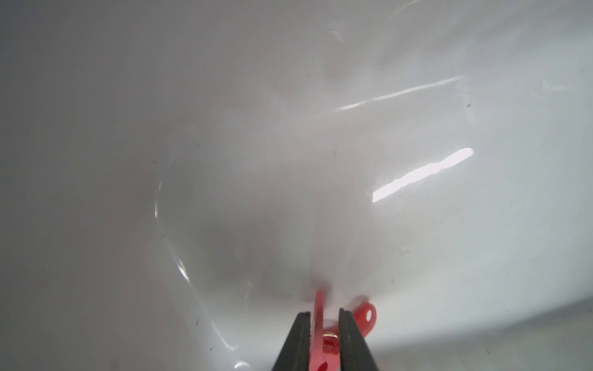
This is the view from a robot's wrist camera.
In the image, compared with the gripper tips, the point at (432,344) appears lower.
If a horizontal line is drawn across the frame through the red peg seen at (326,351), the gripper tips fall above it.
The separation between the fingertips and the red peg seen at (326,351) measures 20 mm.
